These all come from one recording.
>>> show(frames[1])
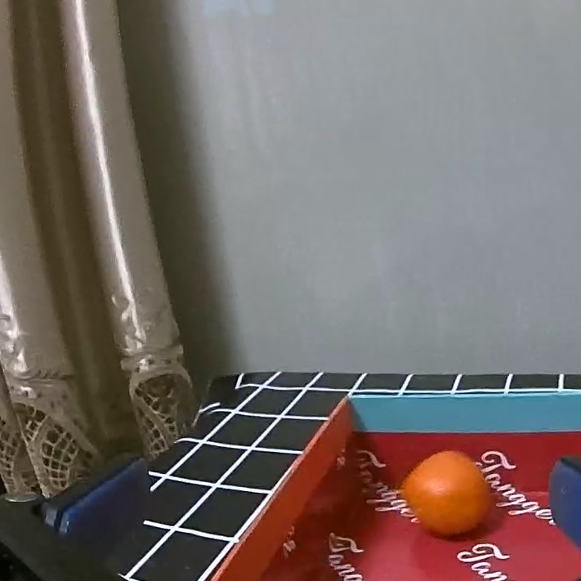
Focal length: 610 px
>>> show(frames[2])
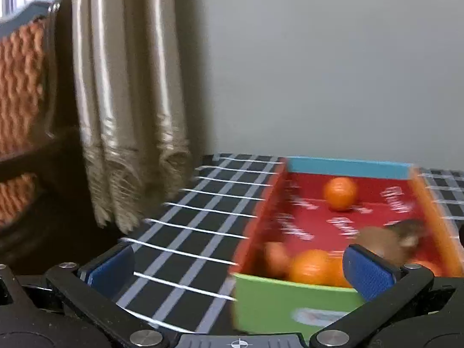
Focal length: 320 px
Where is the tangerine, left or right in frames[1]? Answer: Right.
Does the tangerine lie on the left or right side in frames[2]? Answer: Right.
